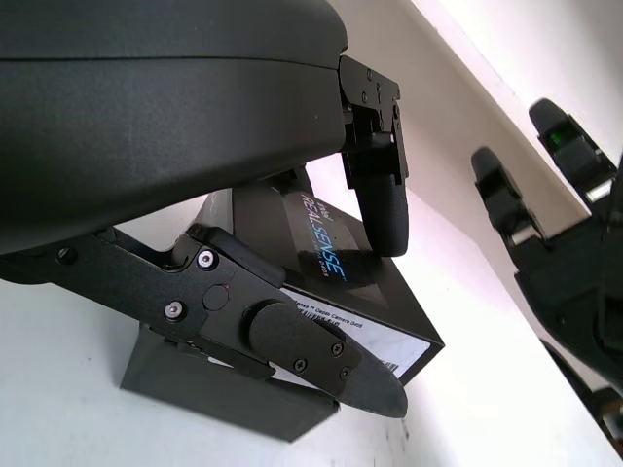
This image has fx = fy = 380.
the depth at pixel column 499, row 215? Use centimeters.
37.9

